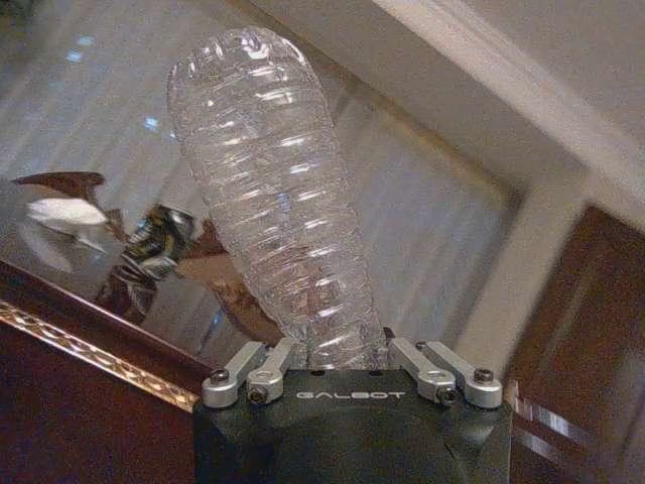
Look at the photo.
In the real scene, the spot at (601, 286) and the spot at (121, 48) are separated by 2.95 meters, point to point.
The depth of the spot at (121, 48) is 2.35 meters.
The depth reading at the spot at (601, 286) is 1.90 meters.
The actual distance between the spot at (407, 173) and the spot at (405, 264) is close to 0.63 meters.
